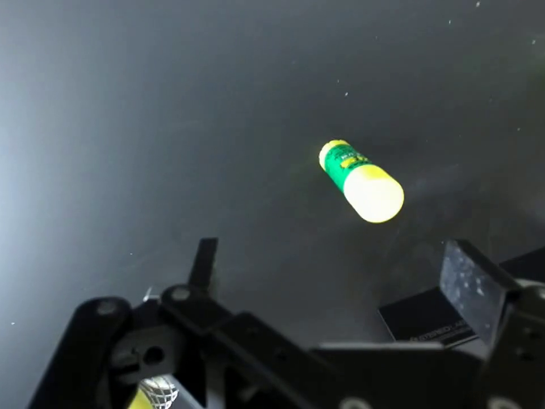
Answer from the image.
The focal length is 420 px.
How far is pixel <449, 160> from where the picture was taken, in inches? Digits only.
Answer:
14.9
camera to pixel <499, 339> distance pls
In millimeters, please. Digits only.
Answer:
92
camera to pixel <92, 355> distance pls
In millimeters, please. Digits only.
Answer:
88
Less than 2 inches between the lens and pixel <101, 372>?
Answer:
No.
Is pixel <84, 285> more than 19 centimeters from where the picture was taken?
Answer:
Yes.
